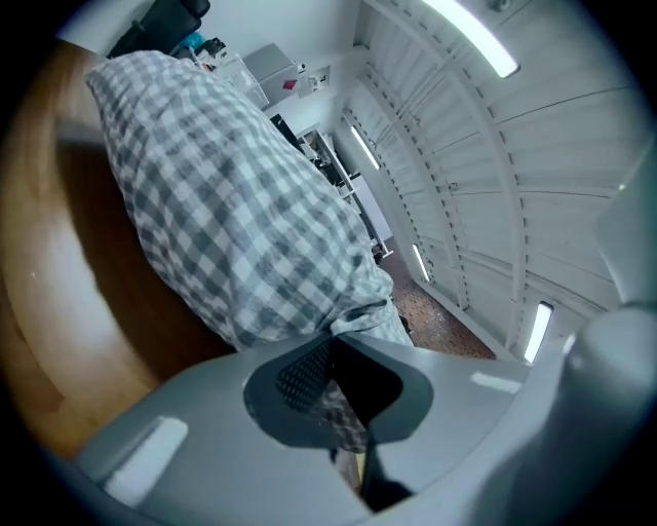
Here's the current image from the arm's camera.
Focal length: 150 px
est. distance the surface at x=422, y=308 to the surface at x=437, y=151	371.0 cm
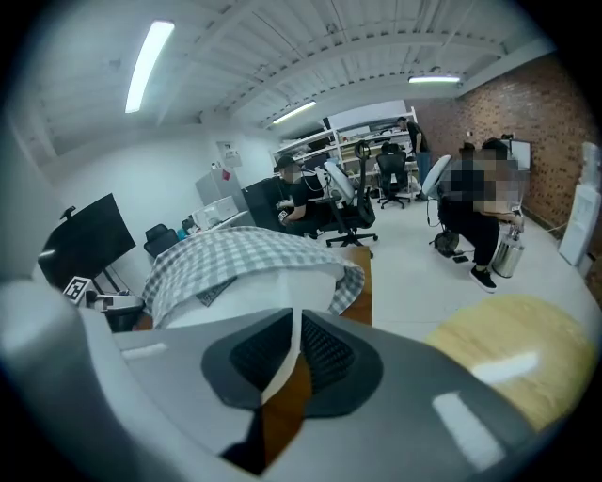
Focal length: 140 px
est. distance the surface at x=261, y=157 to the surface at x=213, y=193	192.4 cm
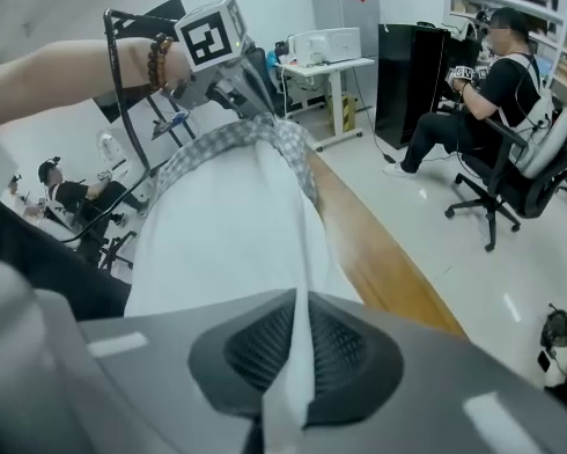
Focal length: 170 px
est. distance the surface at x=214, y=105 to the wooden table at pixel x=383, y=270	222.4 cm
